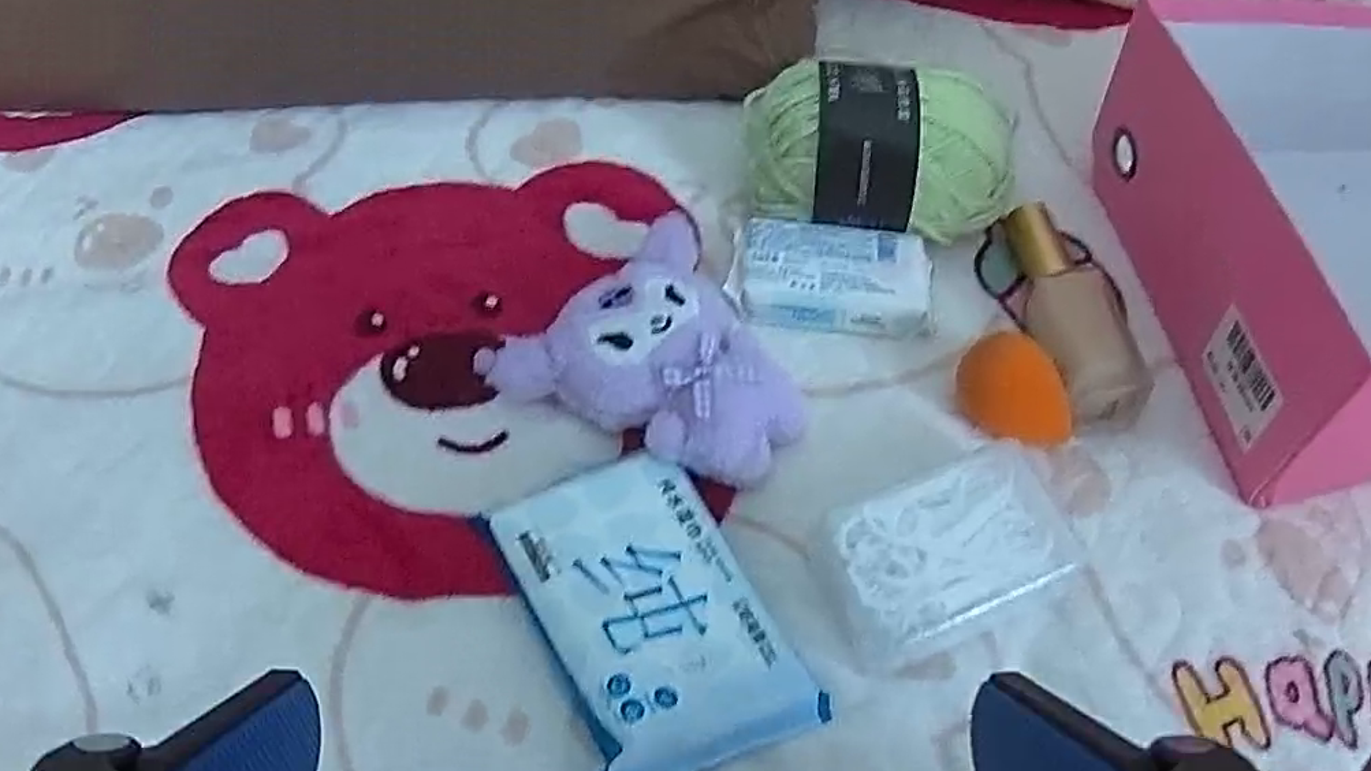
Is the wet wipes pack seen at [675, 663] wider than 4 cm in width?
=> Yes.
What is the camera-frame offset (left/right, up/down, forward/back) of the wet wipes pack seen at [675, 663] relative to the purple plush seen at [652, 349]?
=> Right: 0.7 cm, down: 10.8 cm, back: 4.9 cm.
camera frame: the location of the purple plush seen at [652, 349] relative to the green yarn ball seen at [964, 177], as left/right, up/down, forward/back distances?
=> Left: 13.2 cm, down: 7.7 cm, back: 2.2 cm.
